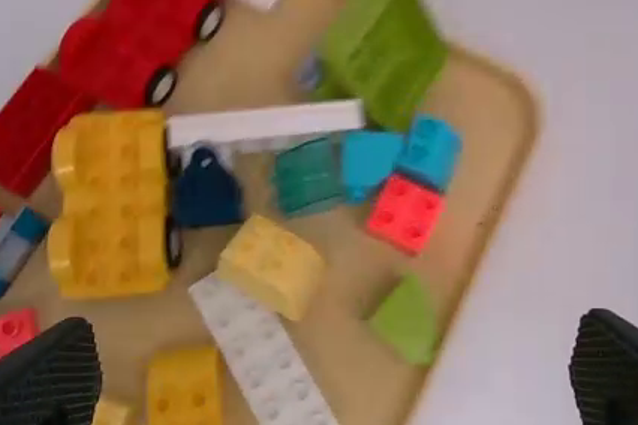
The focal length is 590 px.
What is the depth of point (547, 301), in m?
0.31
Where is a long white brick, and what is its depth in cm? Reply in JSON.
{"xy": [264, 124], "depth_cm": 30.0}
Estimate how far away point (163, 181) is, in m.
0.30
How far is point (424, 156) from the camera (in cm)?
30.5
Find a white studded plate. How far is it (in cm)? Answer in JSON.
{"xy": [264, 368], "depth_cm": 29.1}
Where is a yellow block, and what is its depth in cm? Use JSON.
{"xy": [271, 268], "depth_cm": 28.5}
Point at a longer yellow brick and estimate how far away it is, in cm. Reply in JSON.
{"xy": [189, 419], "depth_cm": 27.2}
